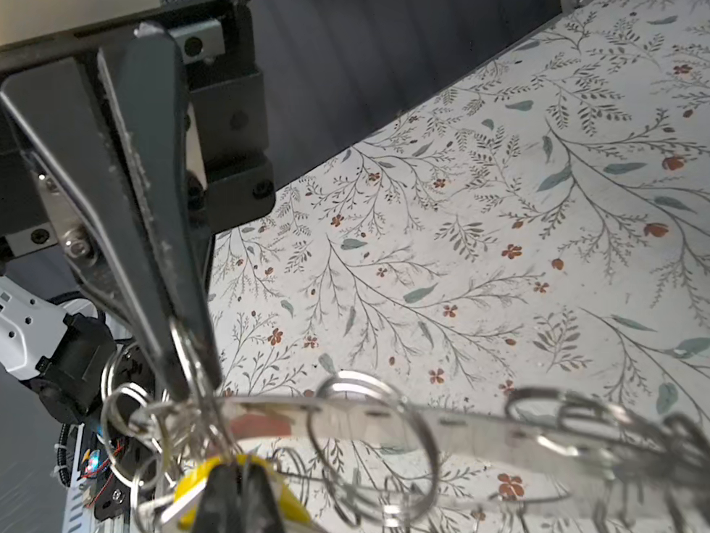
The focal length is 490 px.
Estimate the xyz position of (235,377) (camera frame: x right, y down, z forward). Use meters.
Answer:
(-0.134, 0.113, 0.533)

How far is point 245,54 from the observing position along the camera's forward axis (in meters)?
0.145

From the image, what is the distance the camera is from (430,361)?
1.531 feet

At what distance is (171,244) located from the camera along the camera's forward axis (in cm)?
9.0

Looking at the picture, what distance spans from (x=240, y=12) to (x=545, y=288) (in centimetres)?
39.2

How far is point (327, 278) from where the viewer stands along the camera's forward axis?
572mm

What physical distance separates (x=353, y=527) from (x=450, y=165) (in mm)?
381

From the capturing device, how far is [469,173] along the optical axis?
1.941ft

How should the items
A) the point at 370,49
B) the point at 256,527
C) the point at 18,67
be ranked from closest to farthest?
the point at 256,527, the point at 18,67, the point at 370,49

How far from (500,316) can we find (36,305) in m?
0.425

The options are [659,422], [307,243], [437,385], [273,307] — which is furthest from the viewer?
[307,243]

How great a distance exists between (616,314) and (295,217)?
37.0 cm

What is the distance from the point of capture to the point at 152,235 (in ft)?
0.300

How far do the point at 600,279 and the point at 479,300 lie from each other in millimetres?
92

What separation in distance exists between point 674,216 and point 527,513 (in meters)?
0.262

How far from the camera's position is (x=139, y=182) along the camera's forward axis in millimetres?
95

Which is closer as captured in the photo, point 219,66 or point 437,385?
point 219,66

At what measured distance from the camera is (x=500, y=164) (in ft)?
1.910

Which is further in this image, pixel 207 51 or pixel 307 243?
pixel 307 243

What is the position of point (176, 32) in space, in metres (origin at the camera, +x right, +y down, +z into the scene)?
(-0.054, -0.067, 0.134)

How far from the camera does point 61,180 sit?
0.093m

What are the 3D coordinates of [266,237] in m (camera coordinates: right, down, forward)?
(-0.124, -0.038, 0.663)

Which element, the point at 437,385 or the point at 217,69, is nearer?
the point at 217,69
